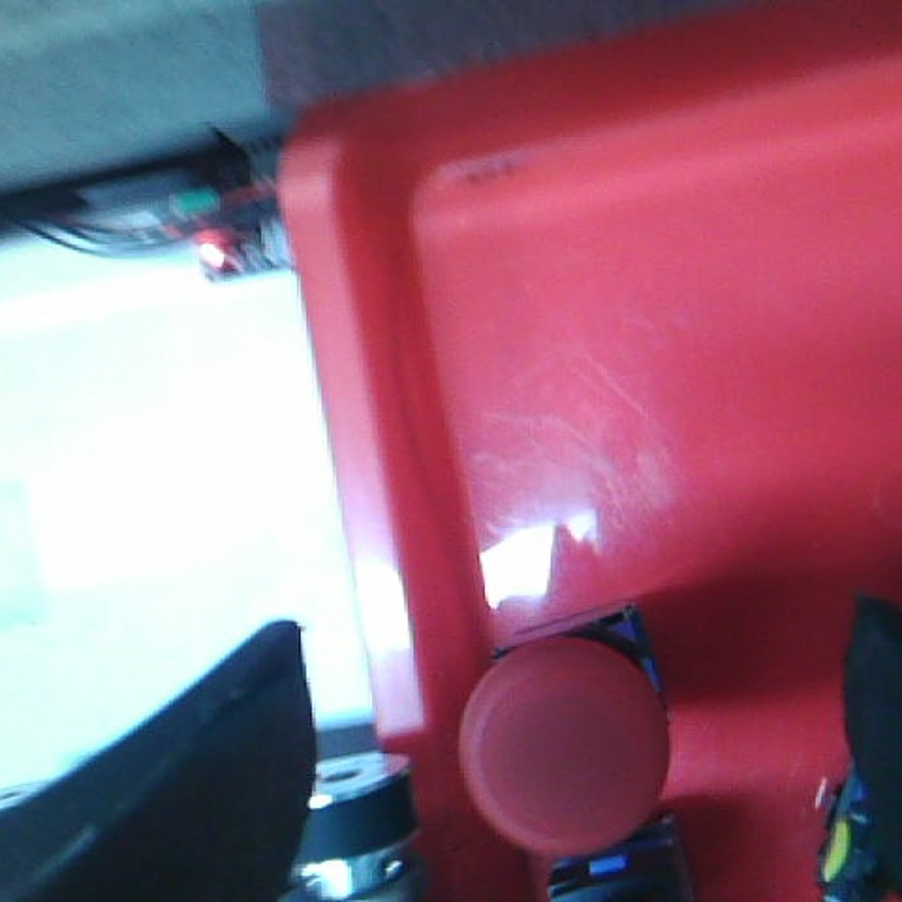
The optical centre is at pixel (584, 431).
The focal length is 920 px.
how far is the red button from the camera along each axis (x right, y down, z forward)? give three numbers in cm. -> (-0.3, 5.3, 16.5)
